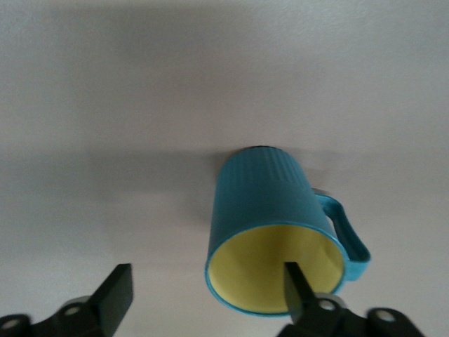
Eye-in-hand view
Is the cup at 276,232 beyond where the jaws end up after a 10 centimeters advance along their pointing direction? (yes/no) no
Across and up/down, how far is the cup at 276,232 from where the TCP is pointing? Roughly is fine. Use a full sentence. The planar move that aligns the end effector with the cup at 276,232 is 5 centimeters right and 0 centimeters up.
